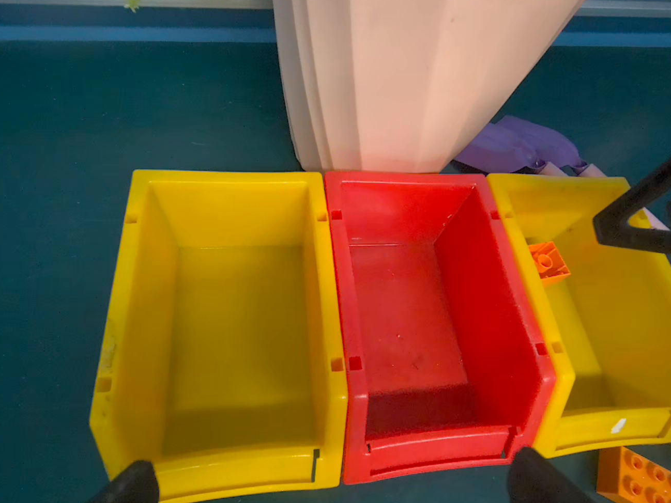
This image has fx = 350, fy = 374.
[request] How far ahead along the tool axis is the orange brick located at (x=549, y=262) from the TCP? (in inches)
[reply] 7.9
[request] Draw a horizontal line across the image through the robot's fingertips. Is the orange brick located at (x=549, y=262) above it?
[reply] yes
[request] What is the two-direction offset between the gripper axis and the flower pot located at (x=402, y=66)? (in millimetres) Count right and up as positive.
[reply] (+43, +93)
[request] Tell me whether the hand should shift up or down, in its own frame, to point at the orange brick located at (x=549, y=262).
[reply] down
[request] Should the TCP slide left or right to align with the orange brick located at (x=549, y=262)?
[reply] right
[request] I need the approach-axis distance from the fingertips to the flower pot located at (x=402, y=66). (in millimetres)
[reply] 151
